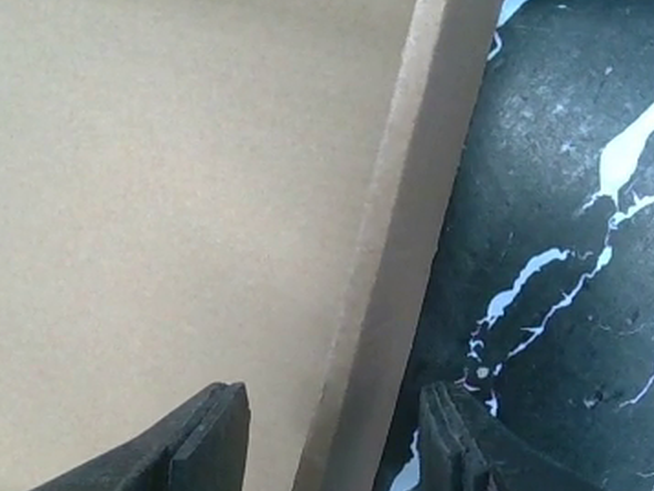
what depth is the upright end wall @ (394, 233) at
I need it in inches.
5.1in.
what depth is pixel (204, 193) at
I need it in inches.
7.9in.
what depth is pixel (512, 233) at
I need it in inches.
7.0in.
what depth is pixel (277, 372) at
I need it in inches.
7.7in.
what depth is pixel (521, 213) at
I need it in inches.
6.9in.
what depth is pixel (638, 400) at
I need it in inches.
6.6in.
